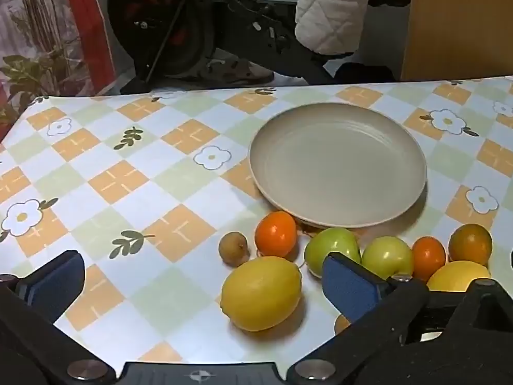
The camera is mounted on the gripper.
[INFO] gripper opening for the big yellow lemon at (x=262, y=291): 7 cm
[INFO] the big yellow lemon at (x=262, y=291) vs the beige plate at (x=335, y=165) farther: the beige plate
